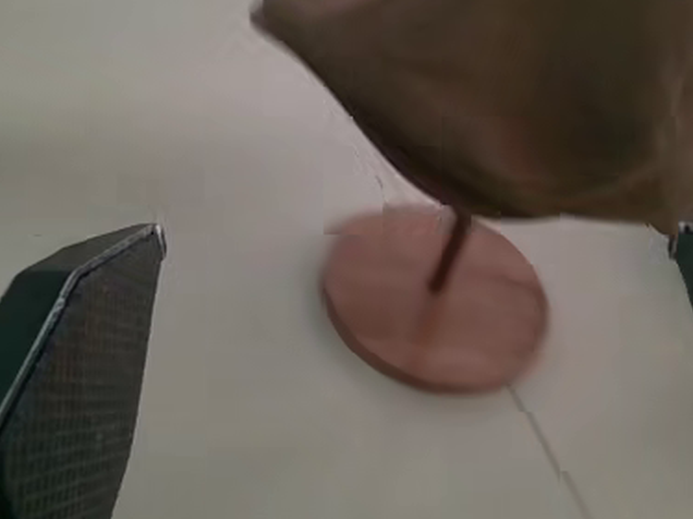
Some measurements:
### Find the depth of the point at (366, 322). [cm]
42.8 centimetres

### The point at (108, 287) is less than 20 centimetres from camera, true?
yes

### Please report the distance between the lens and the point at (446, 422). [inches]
15.8 inches

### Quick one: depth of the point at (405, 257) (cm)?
47.2 centimetres

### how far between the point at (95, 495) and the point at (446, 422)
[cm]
34.0 centimetres

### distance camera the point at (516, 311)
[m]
0.458 metres

